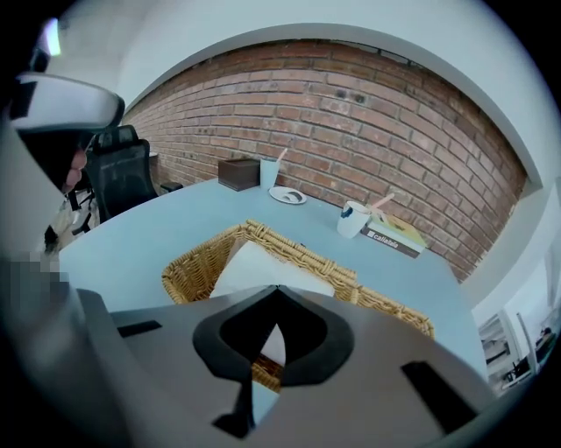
(1) Check whether the surface at (171,147) lies at a greater depth than the surface at (222,119). True or false?
Solution: true
(2) what depth is the surface at (294,218) at
I need it in millimeters. Digits only.
Solution: 408
(3) How much further from the lens than the surface at (373,251) is the surface at (202,197) (millimeters)? Digits only.
Solution: 61
(4) From this vantage point, how far off is the surface at (297,140) (millimeters)? Digits only.
Solution: 504
(5) From the camera's point of view, is the surface at (181,179) more than 2100 millimeters away? True or false?
Solution: false
(6) Not the pixel distance, the real one: how far is the surface at (297,140) from the surface at (202,197) (millimeters)? Digits only.
Solution: 438
